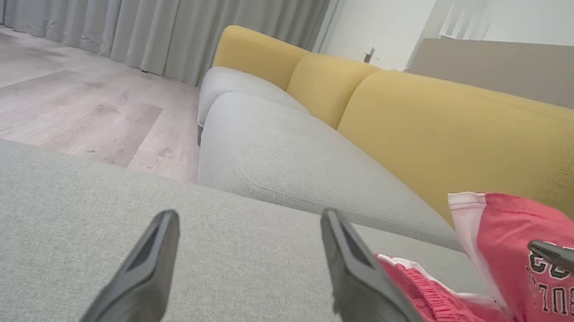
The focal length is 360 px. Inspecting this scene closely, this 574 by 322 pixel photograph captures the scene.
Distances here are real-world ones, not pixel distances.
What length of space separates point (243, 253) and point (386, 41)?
87.10 inches

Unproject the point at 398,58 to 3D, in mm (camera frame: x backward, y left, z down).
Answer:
(-2092, -601, -557)

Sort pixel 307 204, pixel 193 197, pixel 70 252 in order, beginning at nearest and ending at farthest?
pixel 70 252, pixel 193 197, pixel 307 204

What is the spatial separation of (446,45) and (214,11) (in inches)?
92.71

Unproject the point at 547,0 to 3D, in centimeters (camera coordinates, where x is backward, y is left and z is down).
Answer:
(-163.1, -107.4, -66.5)

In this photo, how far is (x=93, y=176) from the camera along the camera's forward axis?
38.0cm

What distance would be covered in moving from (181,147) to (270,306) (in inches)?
60.75

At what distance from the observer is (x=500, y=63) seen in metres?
1.401

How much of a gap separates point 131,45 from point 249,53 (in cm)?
130.5

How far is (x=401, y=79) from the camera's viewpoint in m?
1.481

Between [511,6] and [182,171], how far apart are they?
1.681m

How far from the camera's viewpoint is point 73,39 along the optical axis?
3.215 meters

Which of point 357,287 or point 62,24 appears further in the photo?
point 62,24

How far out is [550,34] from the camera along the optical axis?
5.146 ft

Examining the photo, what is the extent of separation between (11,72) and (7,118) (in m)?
0.776

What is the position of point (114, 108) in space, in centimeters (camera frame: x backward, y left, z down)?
(-190.6, 94.3, -29.1)

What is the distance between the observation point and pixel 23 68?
199.5 centimetres

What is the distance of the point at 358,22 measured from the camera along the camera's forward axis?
2.796 metres

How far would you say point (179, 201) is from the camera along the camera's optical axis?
0.393 meters

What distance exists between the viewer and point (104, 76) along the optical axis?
99.88 inches

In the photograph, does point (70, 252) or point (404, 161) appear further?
point (404, 161)

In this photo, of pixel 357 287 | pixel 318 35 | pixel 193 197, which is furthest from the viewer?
pixel 318 35
